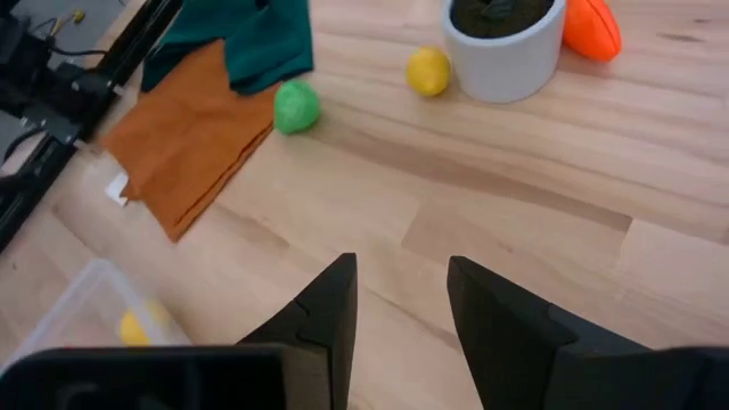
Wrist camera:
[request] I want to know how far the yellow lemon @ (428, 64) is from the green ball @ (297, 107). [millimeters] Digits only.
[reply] 141
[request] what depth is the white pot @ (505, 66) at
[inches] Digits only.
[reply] 11.9
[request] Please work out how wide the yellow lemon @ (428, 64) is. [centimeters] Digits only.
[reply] 4.0
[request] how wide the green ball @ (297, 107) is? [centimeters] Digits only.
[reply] 4.7
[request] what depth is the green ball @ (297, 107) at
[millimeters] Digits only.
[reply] 392
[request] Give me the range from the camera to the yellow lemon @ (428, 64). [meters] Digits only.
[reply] 0.346
